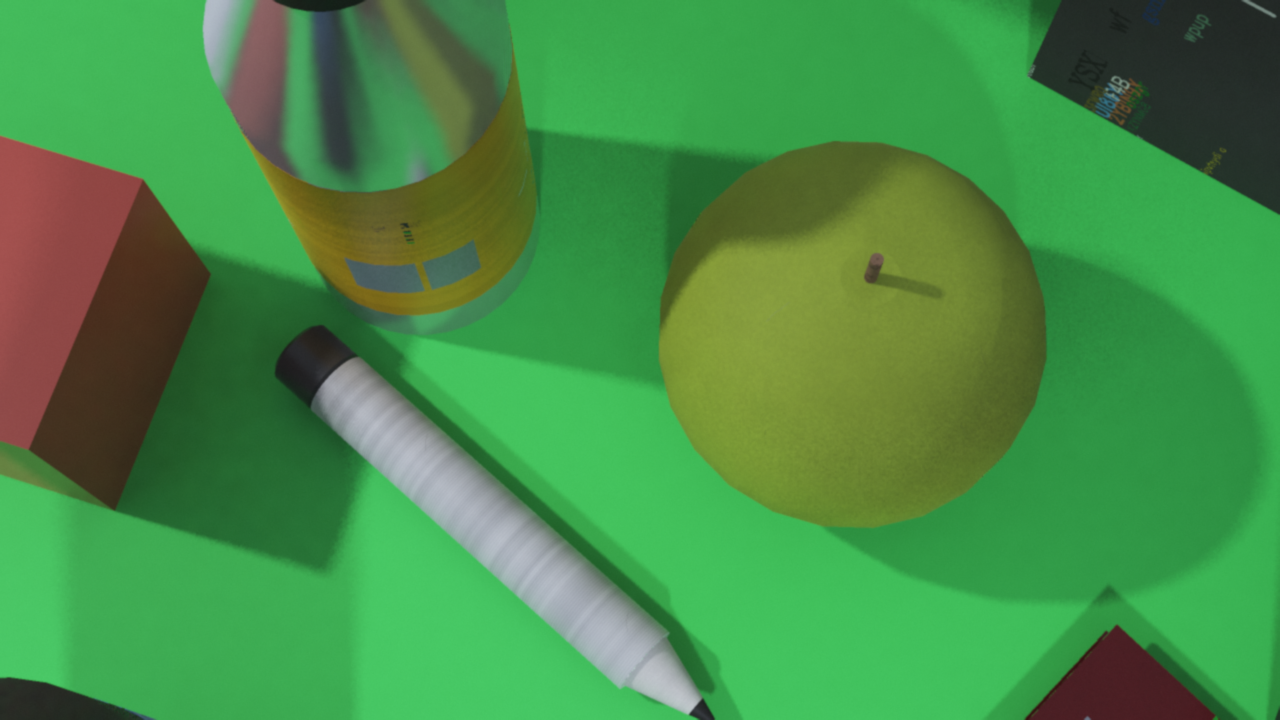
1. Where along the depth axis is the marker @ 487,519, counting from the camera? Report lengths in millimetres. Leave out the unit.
388
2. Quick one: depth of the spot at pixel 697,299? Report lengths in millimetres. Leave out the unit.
355
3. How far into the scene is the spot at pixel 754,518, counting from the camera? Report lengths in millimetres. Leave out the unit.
404
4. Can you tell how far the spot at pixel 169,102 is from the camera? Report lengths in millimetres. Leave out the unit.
433
